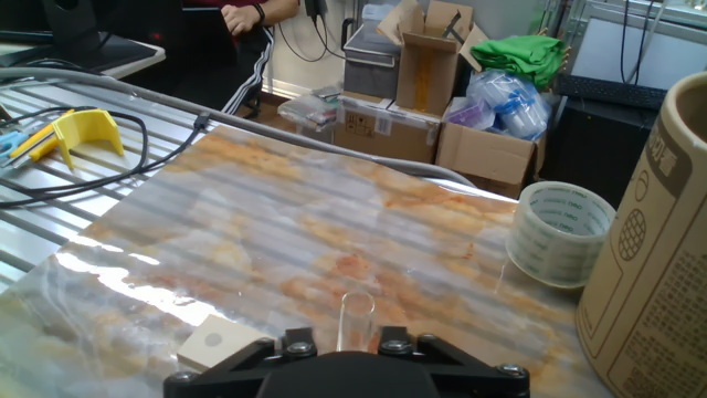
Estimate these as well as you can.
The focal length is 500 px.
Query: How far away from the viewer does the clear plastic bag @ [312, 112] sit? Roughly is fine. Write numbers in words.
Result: two hundred four centimetres
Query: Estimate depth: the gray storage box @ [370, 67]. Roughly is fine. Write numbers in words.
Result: one hundred seventy-seven centimetres
